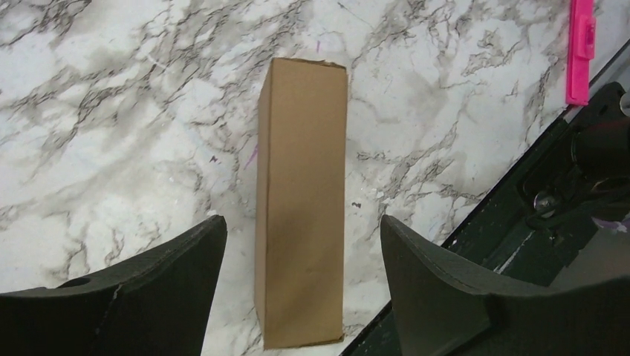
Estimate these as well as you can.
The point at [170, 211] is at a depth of 26.8 cm.
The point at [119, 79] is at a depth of 26.2 cm.
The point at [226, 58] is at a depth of 28.5 cm.
